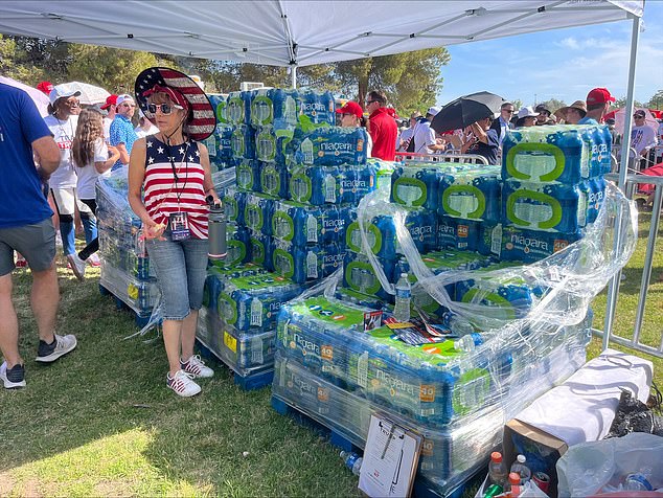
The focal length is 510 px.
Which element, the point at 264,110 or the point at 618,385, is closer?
the point at 618,385

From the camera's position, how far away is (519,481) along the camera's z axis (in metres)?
2.11

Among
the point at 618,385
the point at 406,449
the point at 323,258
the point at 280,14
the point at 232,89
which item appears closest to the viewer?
the point at 406,449

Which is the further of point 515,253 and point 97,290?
point 97,290

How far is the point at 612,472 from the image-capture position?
85.1 inches

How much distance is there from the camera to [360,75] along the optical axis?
2917cm

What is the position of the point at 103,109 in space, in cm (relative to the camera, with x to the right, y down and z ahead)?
(-413, -252, 918)

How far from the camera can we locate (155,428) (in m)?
3.12

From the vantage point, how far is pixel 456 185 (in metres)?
3.29

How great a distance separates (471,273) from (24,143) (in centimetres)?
309

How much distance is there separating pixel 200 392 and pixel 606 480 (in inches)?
97.6

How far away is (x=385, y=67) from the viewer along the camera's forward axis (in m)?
30.3

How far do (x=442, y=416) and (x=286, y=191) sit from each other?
2.26 m

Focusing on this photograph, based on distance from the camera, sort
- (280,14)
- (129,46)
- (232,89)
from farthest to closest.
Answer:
(232,89) → (129,46) → (280,14)

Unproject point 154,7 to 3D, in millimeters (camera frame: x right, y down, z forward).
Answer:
(-1653, -2248, 4738)

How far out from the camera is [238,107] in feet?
14.3

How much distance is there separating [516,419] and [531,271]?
789 millimetres

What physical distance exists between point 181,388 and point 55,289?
1367 millimetres

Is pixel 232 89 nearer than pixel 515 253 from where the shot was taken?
No

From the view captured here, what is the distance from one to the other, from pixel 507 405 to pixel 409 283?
34.1 inches

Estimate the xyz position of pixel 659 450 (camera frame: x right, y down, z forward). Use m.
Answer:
(1.43, 0.88, 2.21)

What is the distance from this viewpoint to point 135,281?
4.53 meters

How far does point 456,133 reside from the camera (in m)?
9.79
